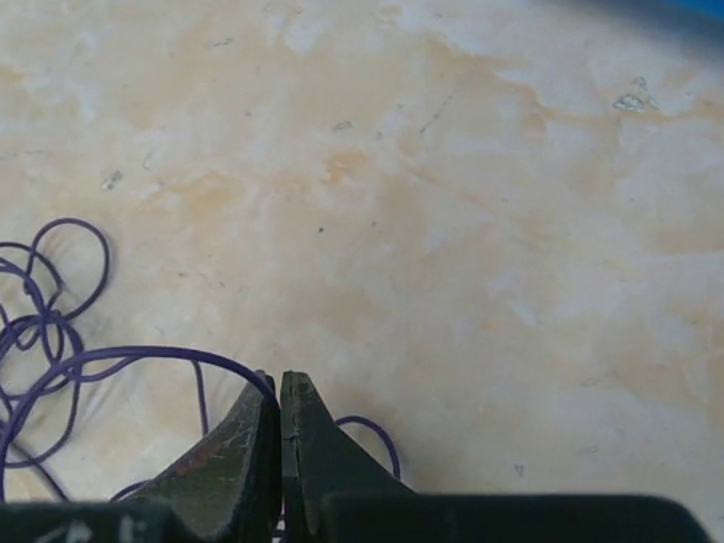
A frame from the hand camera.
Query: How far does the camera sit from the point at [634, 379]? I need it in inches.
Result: It's about 7 inches away.
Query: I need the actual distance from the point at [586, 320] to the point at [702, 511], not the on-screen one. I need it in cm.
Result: Approximately 5 centimetres.
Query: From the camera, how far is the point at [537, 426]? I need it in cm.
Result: Close to 17 centimetres.
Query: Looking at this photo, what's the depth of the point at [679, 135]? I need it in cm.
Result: It's 19 centimetres away.
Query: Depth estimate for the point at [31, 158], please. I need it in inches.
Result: Somewhere near 9 inches.
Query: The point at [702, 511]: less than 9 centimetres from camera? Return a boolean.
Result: False
